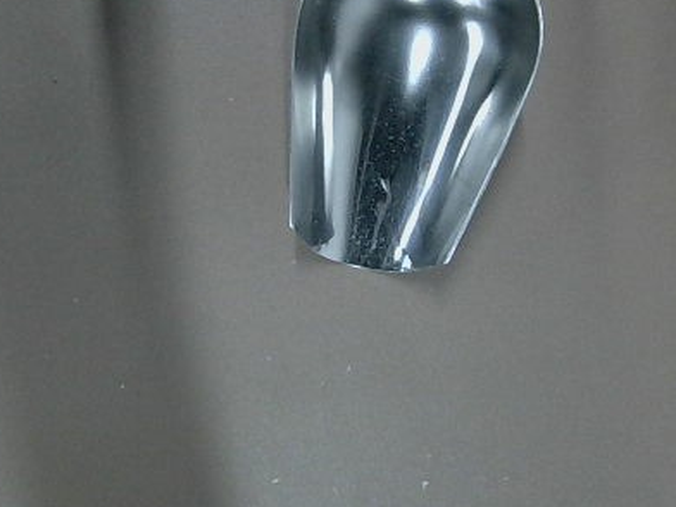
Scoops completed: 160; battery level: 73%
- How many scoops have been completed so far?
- 160 scoops have been completed so far.
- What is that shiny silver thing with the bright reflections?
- It looks like a metal scoop.
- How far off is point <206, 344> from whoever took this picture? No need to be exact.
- approx. 0.36 m
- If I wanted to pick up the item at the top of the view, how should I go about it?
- Grip it gently by its sides, since the smooth surface could slip or get scratched.
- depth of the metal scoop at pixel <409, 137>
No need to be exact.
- approx. 0.33 m
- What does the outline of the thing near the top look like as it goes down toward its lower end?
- Tapered, with a curved end
